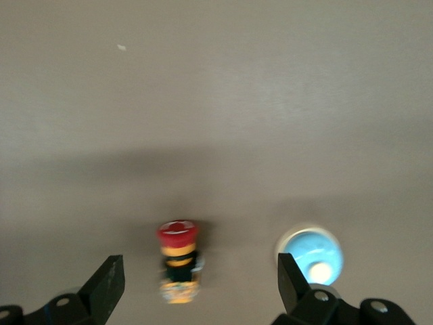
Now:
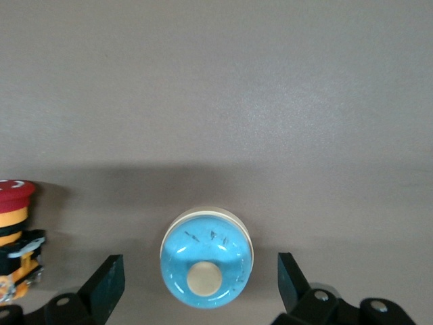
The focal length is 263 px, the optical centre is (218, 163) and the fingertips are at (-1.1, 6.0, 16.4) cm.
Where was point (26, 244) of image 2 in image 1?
[196, 262]
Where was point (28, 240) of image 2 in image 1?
[197, 260]
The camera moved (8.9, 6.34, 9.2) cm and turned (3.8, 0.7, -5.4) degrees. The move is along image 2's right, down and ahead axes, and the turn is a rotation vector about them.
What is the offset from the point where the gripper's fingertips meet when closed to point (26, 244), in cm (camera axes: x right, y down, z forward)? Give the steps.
Match in image 1: (196, 262)
Lens distortion: small
Without the rotation = (196, 262) rotated by (-3.8, -0.7, 5.4) degrees = (182, 280)
Disparity in x = 182 − 26 = 156 px
Pixels from centre = 182 − 218 = -36 px
Depth = (focal length × move right − pixels from centre × move ahead) ÷ disparity = (263 × 8.9 − (-36) × 9.2) ÷ 156 = (2340.7 − (-331.2)) ÷ 156 = 2671.9 ÷ 156 = 17.1 cm
Right of the camera ≈ -12.7 cm
Down from the camera ≈ 5.4 cm
From the fingertips = (right, down, depth) − fingertips = (-12.7, 5.4, 17.1) − (-1.1, 6.0, 16.4) = (-11.6, -0.6, 0.7) cm
Between the fingers? no
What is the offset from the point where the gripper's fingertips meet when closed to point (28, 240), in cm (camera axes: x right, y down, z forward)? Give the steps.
Match in image 1: (197, 260)
Lens distortion: small
Without the rotation = (197, 260) rotated by (-3.8, -0.7, 5.4) degrees = (183, 278)
Disparity in x = 183 − 28 = 155 px
Pixels from centre = 183 − 218 = -35 px
Depth = (focal length × move right − pixels from centre × move ahead) ÷ disparity = (263 × 8.9 − (-35) × 9.2) ÷ 155 = (2340.7 − (-322)) ÷ 155 = 2662.7 ÷ 155 = 17.2 cm
Right of the camera ≈ -12.6 cm
Down from the camera ≈ 5.1 cm
From the fingertips = (right, down, depth) − fingertips = (-12.6, 5.1, 17.2) − (-1.1, 6.0, 16.4) = (-11.5, -0.9, 0.8) cm
Between the fingers? no
